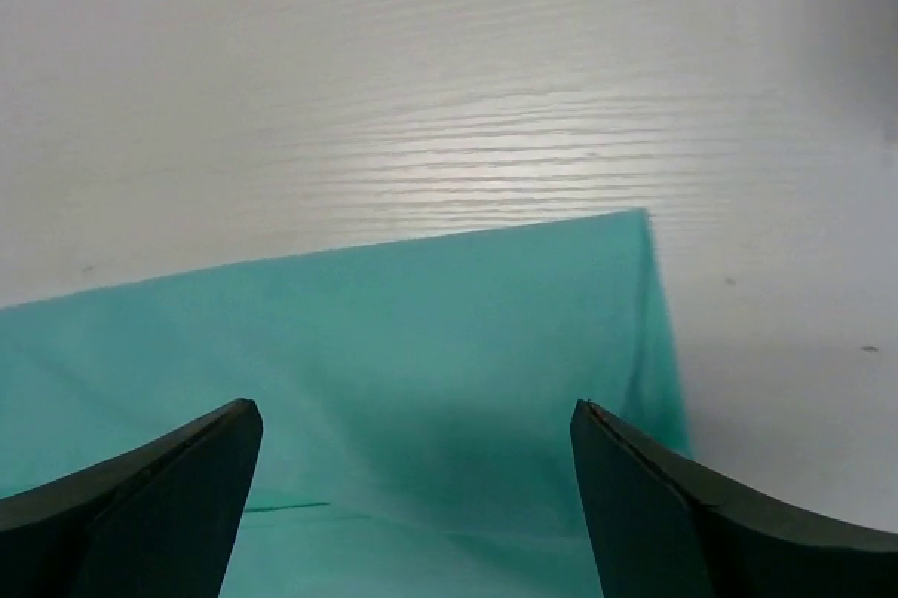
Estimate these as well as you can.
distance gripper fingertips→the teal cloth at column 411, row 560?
approximately 12.7cm
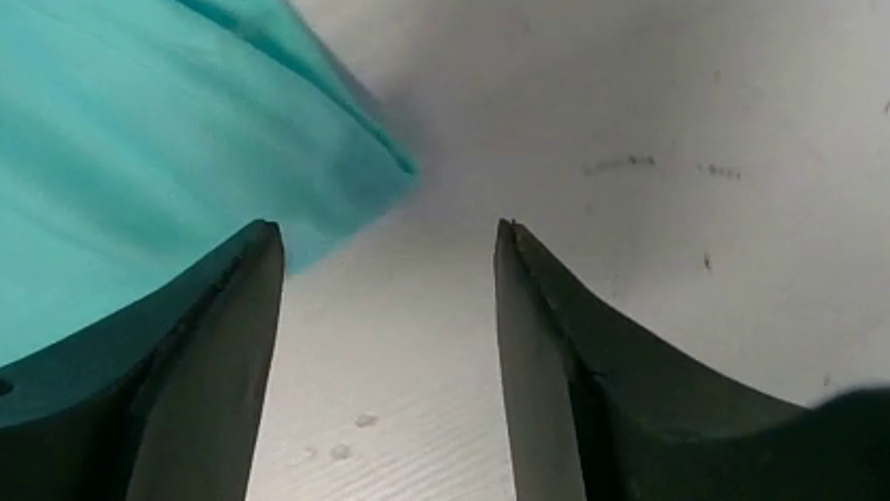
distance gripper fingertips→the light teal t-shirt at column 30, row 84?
approximately 8.7cm
